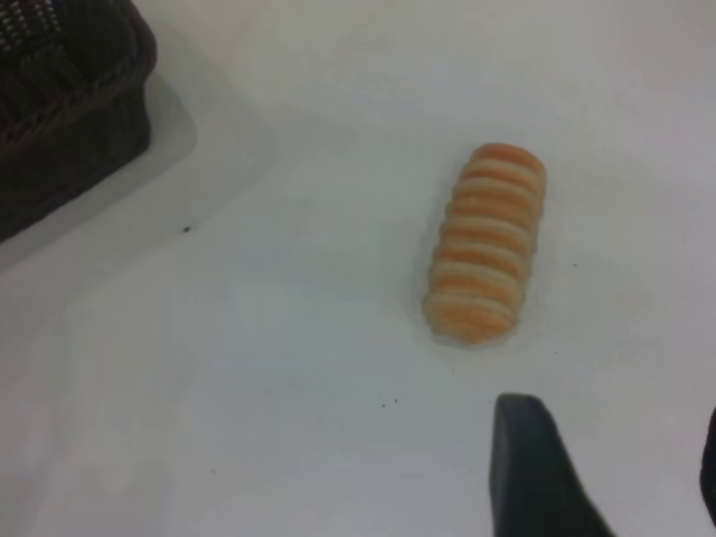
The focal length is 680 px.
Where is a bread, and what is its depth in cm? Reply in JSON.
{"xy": [493, 213], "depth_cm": 44.8}
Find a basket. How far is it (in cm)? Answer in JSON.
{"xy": [78, 58], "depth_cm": 53.5}
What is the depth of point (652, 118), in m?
0.526
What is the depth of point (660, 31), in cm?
56.3
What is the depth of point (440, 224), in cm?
49.4
